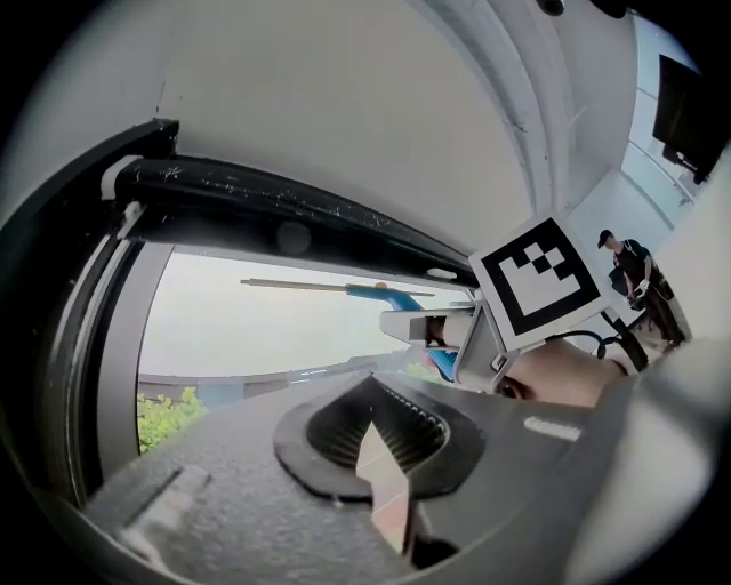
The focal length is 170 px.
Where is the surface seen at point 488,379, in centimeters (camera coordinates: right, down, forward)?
(7.5, 5.7, 8.7)

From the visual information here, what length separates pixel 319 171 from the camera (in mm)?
228

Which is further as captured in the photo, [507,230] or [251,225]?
[507,230]

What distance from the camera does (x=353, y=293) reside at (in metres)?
0.226

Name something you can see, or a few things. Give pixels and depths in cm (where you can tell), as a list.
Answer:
- person [634, 286]
- squeegee [391, 298]: 20.2 cm

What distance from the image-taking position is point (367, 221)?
173mm

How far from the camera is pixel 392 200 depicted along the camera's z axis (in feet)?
1.027

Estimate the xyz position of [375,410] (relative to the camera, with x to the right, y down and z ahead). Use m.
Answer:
(0.005, 0.076, 0.094)

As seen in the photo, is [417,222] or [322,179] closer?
[322,179]

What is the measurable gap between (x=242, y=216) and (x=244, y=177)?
0.033m

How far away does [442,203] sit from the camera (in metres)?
0.352

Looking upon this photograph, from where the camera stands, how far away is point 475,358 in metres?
0.093

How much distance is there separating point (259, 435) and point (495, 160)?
510 millimetres

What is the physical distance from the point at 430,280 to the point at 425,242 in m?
0.063

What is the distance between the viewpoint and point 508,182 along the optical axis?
0.329m

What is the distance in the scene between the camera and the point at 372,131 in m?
0.198

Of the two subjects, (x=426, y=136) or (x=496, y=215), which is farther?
(x=496, y=215)

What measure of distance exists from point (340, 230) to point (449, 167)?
28.3 cm
